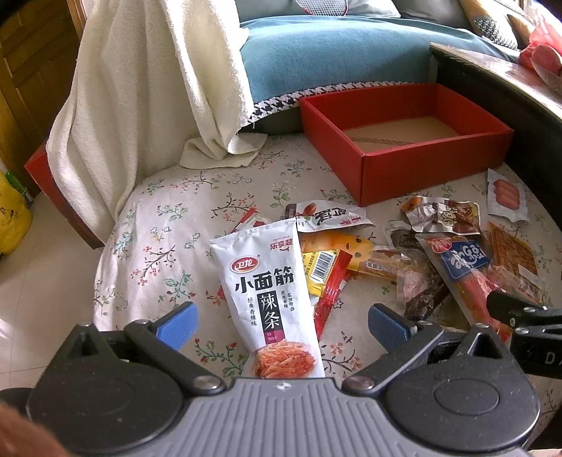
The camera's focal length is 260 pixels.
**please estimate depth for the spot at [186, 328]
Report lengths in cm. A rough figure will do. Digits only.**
12

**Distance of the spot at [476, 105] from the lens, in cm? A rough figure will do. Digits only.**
30

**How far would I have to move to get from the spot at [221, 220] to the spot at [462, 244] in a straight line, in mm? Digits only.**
261

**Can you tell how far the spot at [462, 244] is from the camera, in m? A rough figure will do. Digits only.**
0.21

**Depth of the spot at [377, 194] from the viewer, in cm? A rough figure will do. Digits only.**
27

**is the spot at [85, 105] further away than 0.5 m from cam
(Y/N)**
N

